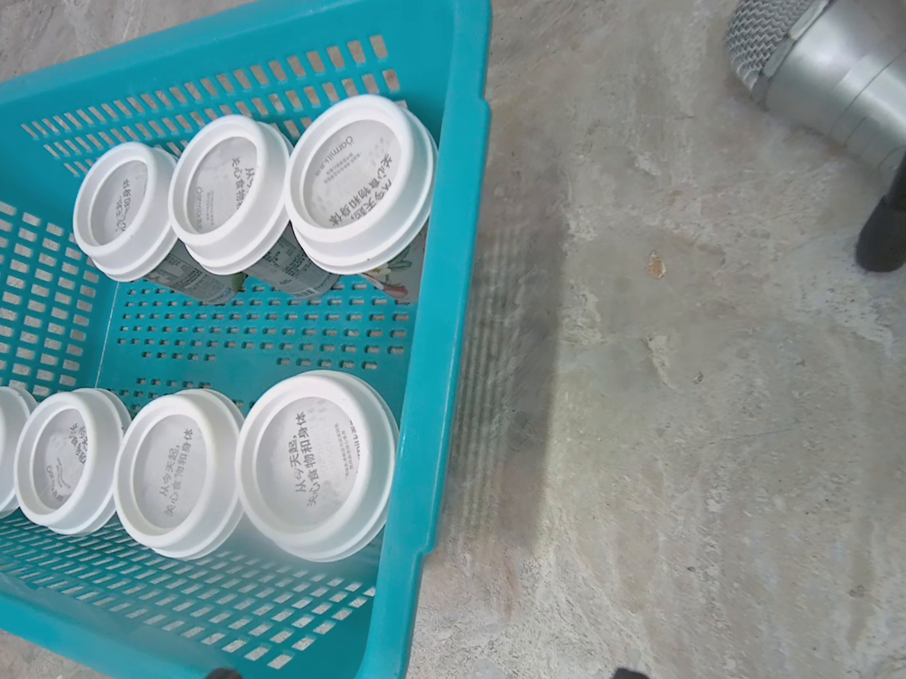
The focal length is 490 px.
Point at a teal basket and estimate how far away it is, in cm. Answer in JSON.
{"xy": [6, 312], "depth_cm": 33.2}
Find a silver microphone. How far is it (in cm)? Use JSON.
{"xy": [835, 58], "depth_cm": 18.6}
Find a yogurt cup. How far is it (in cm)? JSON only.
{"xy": [123, 231], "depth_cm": 27.6}
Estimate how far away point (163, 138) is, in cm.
28.3
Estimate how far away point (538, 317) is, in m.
0.253
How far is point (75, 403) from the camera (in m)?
0.252
